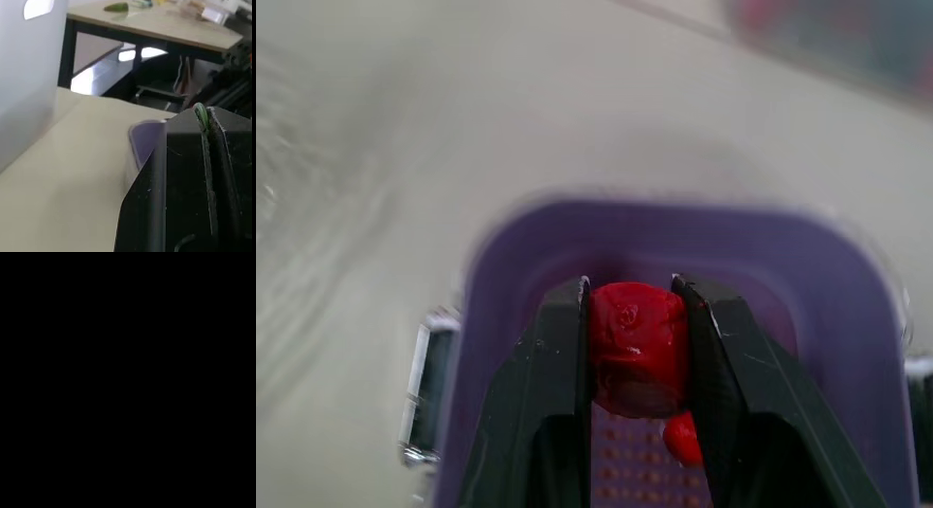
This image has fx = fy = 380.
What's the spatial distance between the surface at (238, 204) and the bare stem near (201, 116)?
about 29 mm
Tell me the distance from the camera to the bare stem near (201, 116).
about 85 mm
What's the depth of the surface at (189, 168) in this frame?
about 67 mm
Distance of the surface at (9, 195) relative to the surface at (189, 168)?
about 392 mm
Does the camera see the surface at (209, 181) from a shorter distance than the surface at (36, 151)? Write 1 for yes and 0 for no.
1
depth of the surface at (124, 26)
about 1277 mm
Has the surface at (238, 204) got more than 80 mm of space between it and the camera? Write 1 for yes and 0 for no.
0
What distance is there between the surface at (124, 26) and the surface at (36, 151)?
about 857 mm
